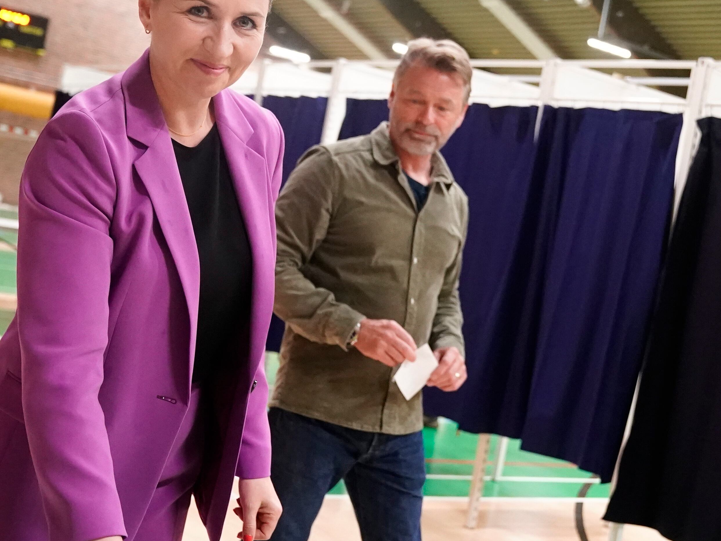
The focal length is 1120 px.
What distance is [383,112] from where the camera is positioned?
6266 millimetres

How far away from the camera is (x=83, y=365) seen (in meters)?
1.24

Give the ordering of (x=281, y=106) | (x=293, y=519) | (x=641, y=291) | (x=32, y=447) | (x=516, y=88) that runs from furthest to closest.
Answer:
(x=281, y=106)
(x=516, y=88)
(x=641, y=291)
(x=293, y=519)
(x=32, y=447)

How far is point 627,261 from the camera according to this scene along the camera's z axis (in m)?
4.62

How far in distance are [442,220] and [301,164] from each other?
35 cm

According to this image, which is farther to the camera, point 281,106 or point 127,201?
point 281,106

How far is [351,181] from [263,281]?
3.78 feet

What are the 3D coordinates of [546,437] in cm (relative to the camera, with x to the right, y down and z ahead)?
(81, 73, 485)

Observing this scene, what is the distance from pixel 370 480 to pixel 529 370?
266 centimetres

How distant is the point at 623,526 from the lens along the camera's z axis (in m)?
4.81

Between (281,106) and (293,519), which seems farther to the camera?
(281,106)

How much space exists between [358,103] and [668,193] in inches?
95.6

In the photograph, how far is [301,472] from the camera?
245 cm

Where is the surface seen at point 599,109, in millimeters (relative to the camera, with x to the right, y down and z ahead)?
(1056, -712, 4943)

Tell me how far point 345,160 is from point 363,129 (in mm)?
3846

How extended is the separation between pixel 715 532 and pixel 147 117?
10.7 ft

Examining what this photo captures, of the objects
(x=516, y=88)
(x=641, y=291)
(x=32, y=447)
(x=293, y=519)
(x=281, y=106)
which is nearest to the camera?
(x=32, y=447)

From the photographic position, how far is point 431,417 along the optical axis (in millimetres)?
6033

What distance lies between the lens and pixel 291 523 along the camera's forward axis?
7.90 ft

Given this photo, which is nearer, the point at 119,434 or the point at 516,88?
the point at 119,434

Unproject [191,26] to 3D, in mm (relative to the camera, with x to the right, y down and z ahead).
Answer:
(-190, -275, 1327)

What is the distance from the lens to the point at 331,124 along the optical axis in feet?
22.6

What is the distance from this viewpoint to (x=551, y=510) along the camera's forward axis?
20.0 ft
